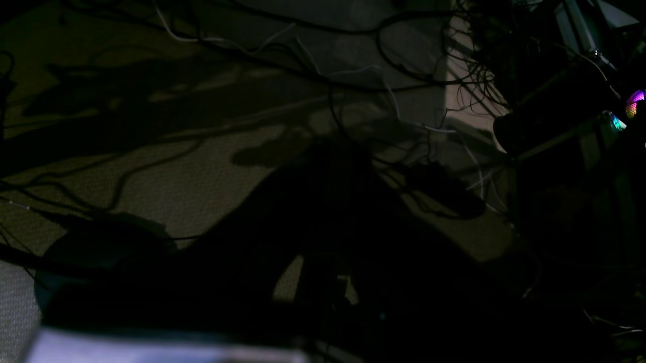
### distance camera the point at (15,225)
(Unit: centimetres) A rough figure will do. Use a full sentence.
Measured from the camera, the point at (15,225) is 59 cm away.

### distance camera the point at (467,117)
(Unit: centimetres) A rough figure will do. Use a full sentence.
Measured from the camera, the point at (467,117) is 117 cm away.

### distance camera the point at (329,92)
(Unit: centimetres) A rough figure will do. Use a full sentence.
Measured from the camera, the point at (329,92) is 100 cm away.

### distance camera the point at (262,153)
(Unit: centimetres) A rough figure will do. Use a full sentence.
Measured from the camera, the point at (262,153) is 82 cm away.

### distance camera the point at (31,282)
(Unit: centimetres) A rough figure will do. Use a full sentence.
Measured from the camera, the point at (31,282) is 57 cm away.

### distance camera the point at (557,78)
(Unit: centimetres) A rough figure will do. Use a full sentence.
Measured from the camera, the point at (557,78) is 113 cm away.

